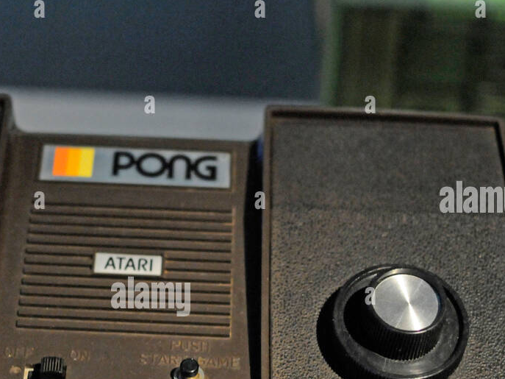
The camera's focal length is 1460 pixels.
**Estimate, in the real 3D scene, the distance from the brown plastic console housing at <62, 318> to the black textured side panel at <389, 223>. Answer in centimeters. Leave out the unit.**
15

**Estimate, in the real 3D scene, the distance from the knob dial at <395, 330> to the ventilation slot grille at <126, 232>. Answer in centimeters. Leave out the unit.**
13

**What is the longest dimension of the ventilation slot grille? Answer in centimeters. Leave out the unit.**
9

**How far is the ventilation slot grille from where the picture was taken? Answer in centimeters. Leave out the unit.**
66

